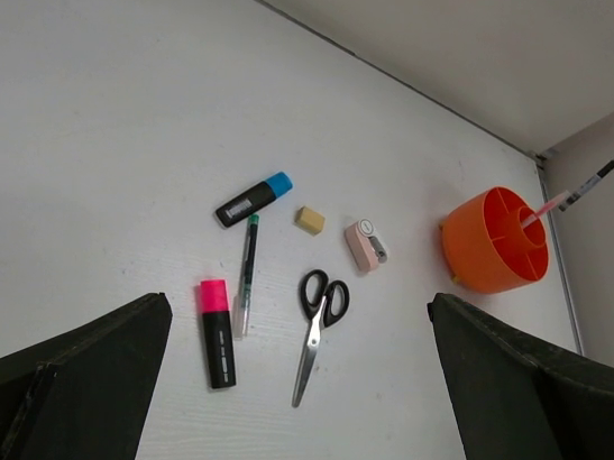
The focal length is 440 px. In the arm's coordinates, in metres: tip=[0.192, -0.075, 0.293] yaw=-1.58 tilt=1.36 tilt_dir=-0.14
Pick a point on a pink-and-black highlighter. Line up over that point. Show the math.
Pink-and-black highlighter: pixel (213, 290)
Where the gripper would land: (134, 396)
Error right in the picture ~ 0.055 m
Error up in the picture ~ 0.103 m
Picture right, in the arm's axes = (cos(yaw), sin(yaw)) = (cos(-1.58), sin(-1.58)) = (-0.009, -1.000)
Picture up, in the arm's axes = (-sin(yaw), cos(yaw)) = (1.000, -0.009)
Move = error right * picture right + error up * picture up = 0.055 * (-0.009, -1.000) + 0.103 * (1.000, -0.009) = (0.103, -0.056) m
Target = tip + move = (0.192, -0.075) + (0.103, -0.056) = (0.295, -0.131) m
Distance to move = sqrt(0.103**2 + (-0.056)**2) = 0.117 m
Lined up to begin with (within 0.02 m)? 0.117 >= 0.02, so no
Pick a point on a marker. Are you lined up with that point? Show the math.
Marker: pixel (253, 224)
Where the gripper would land: (134, 396)
Error right in the picture ~ 0.095 m
Error up in the picture ~ 0.191 m
Picture right, in the arm's axes = (cos(yaw), sin(yaw)) = (cos(-1.58), sin(-1.58)) = (-0.009, -1.000)
Picture up, in the arm's axes = (-sin(yaw), cos(yaw)) = (1.000, -0.009)
Move = error right * picture right + error up * picture up = 0.095 * (-0.009, -1.000) + 0.191 * (1.000, -0.009) = (0.190, -0.097) m
Target = tip + move = (0.192, -0.075) + (0.190, -0.097) = (0.382, -0.172) m
Distance to move = sqrt(0.190**2 + (-0.097)**2) = 0.213 m
Lined up (within 0.02 m)? 0.213 >= 0.02, so no
